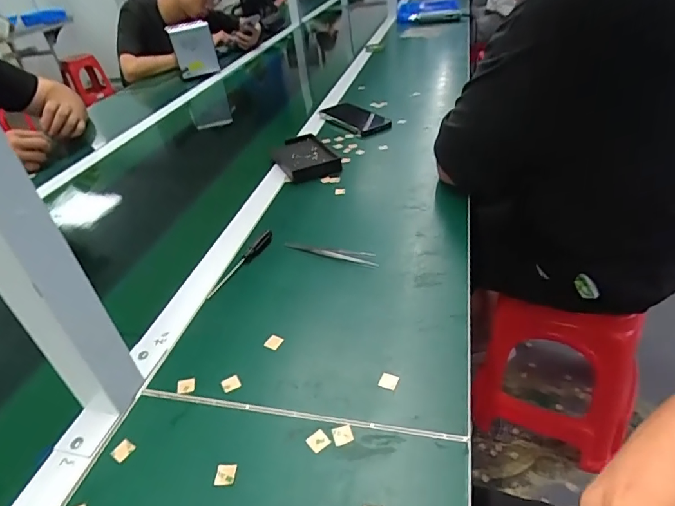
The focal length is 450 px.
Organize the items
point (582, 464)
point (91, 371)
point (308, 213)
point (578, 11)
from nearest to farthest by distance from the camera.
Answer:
point (91, 371) → point (578, 11) → point (308, 213) → point (582, 464)

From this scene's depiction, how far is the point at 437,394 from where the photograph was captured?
388 mm

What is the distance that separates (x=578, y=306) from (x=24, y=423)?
0.988 meters

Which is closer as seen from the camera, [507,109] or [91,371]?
[91,371]

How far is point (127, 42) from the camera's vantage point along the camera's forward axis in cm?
153.9

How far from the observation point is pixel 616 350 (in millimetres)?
888

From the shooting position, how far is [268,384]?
1.345 feet

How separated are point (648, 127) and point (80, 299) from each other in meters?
0.722

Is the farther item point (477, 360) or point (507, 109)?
point (477, 360)

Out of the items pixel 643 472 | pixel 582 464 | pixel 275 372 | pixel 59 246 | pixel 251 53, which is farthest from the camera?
pixel 251 53

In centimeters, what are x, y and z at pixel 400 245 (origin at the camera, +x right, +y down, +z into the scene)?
(8.0, -0.9, 56.7)

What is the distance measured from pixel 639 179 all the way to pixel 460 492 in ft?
1.914

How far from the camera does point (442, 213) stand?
61.8 centimetres

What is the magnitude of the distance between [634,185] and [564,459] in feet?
2.270

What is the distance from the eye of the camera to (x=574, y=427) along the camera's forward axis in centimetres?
99.8

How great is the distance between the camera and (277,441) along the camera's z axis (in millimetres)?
367

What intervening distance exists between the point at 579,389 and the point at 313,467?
108.0 cm

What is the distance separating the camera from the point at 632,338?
2.817 feet

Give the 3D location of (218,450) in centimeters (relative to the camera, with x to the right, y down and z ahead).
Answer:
(-9.7, 16.1, 36.6)

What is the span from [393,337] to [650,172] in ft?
1.659

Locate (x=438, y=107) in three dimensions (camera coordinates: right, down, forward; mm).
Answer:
(216, -311, 957)

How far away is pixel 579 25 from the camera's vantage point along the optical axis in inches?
19.60

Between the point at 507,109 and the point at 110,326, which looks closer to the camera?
the point at 110,326
